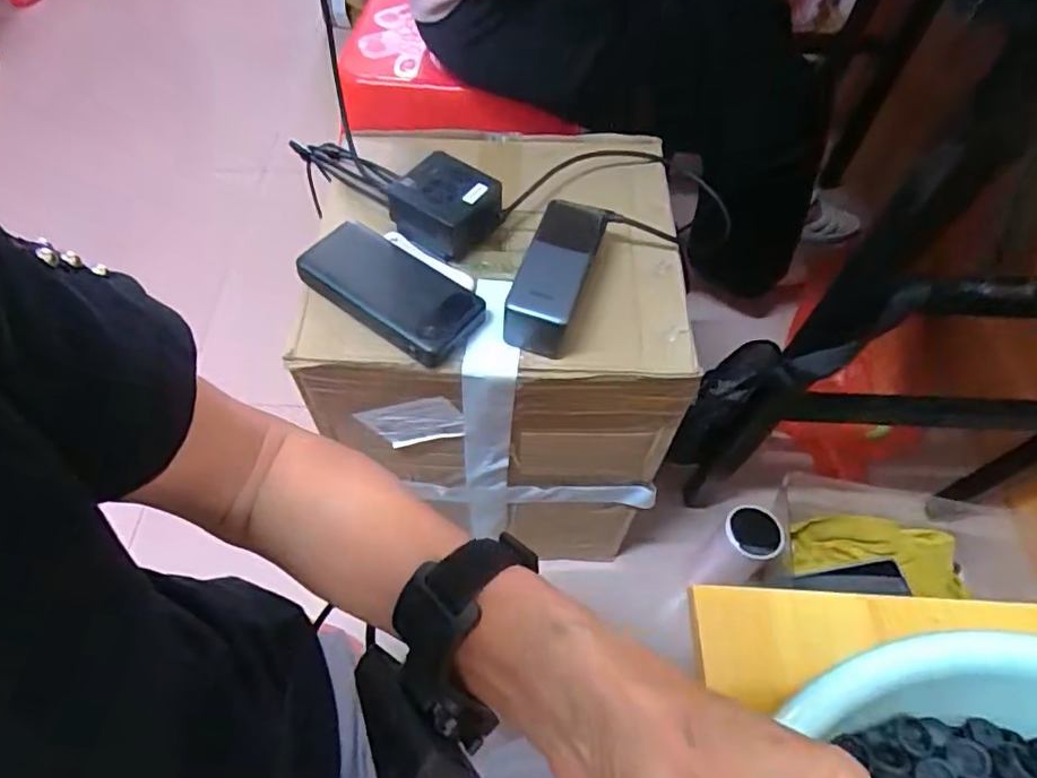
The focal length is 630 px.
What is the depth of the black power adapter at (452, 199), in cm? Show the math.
Opposite edges: (401, 177), (490, 235)
Actual span: about 9.8 cm
Span in pixels = sqrt((490 - 401)^2 + (235 - 177)^2) = 106 px
Depth = focal length * actual span / span in pixels = 630 * 9.8 / 106 = 58.2 cm
